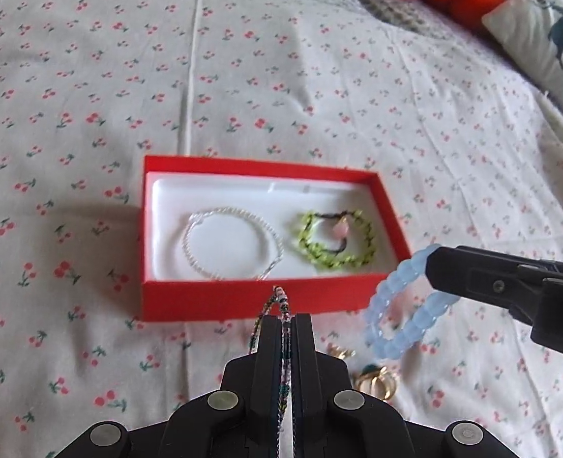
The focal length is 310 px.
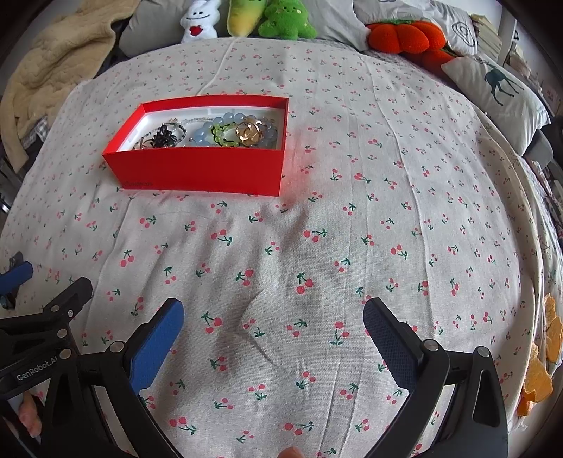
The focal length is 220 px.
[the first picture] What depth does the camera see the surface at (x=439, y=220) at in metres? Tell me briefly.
0.363 meters from the camera.
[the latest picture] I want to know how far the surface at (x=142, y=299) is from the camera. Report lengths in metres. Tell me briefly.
I'd estimate 0.147 meters.
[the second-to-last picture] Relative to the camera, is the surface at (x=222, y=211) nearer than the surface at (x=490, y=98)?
Yep.
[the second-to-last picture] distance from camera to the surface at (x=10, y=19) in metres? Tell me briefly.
0.314 meters from the camera.
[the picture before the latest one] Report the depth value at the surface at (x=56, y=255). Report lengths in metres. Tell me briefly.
The camera is 0.225 meters from the surface at (x=56, y=255).
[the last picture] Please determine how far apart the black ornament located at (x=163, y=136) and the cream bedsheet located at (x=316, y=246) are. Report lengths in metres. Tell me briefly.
Estimated: 0.177 meters.
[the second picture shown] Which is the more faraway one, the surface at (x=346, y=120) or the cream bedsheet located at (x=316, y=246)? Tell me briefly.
The surface at (x=346, y=120) is the more distant one.
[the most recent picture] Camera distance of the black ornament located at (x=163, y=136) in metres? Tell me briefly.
It's about 0.173 meters away.
